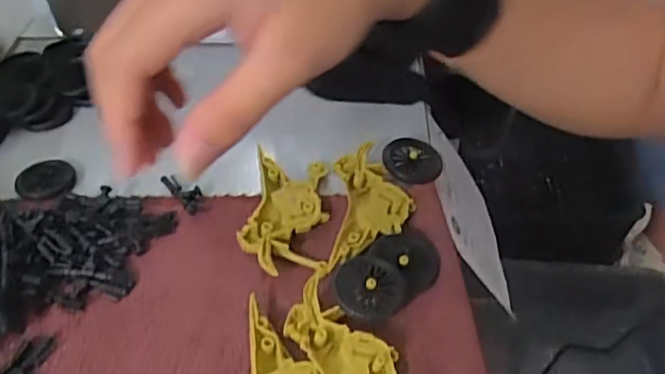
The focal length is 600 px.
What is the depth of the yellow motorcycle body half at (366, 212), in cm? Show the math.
Opposite edges: (360, 146), (359, 253)
Actual span ≈ 6.4 cm
Span in the image = √((360 - 359)² + (253 - 146)²) = 107 px
Depth = focal length × actual span / span in the image = 600 × 6.4 / 107 = 35.9 cm
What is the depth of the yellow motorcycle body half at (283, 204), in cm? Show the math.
Opposite edges: (270, 155), (270, 275)
Actual span ≈ 7.2 cm
Span in the image = 275 - 155 = 120 px
Depth = focal length × actual span / span in the image = 600 × 7.2 / 120 = 36.0 cm
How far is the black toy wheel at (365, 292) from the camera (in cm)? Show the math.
Opposite edges: (333, 288), (405, 288)
Actual span ≈ 3.8 cm
Span in the image = 405 - 333 = 72 px
Depth = focal length × actual span / span in the image = 600 × 3.8 / 72 = 31.7 cm
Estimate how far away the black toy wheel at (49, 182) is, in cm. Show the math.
Opposite edges: (14, 186), (76, 174)
Actual span ≈ 4.2 cm
Span in the image = √((76 - 14)² + (186 - 174)²) = 63 px
Depth = focal length × actual span / span in the image = 600 × 4.2 / 63 = 40.0 cm
